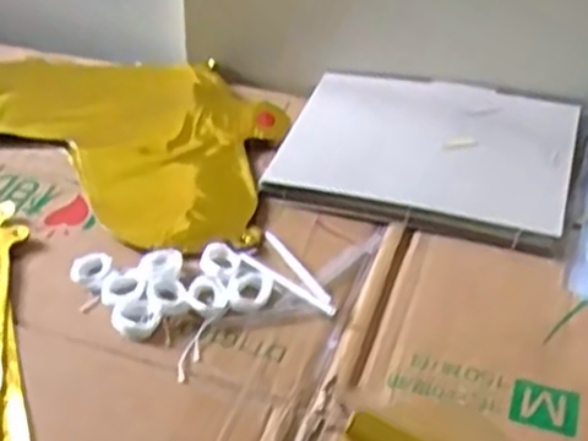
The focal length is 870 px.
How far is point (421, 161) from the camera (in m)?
0.602
